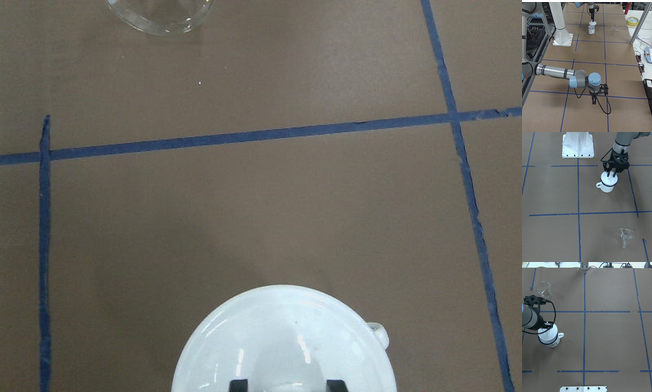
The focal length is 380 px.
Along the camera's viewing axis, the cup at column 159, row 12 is thirty-eight centimetres out.
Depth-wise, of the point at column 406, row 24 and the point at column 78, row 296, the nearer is the point at column 78, row 296.
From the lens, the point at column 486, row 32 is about forty centimetres away.
